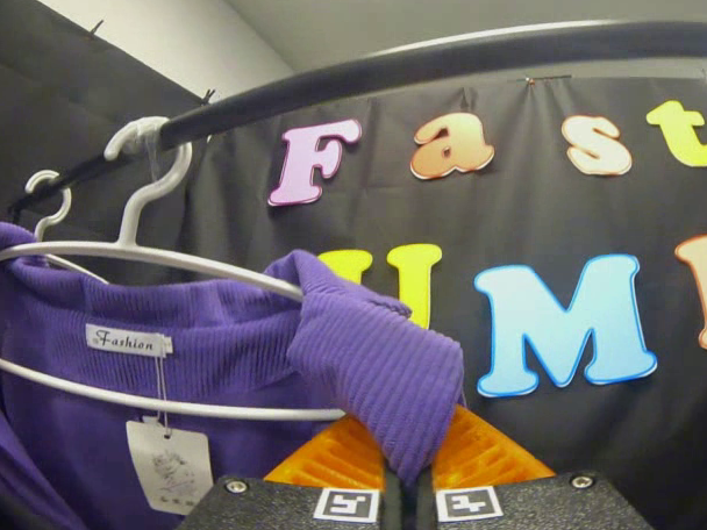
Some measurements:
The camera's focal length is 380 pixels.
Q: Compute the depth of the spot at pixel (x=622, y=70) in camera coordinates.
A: 179.6 cm
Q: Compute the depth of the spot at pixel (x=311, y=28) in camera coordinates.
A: 193.4 cm
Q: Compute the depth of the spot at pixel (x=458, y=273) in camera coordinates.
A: 79.1 cm
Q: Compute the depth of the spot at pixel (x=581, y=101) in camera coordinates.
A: 83.1 cm
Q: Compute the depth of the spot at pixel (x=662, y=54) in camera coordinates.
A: 8.0 cm
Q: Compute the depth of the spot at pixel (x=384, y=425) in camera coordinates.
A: 10.7 cm
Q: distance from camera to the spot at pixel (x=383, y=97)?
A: 111.3 cm
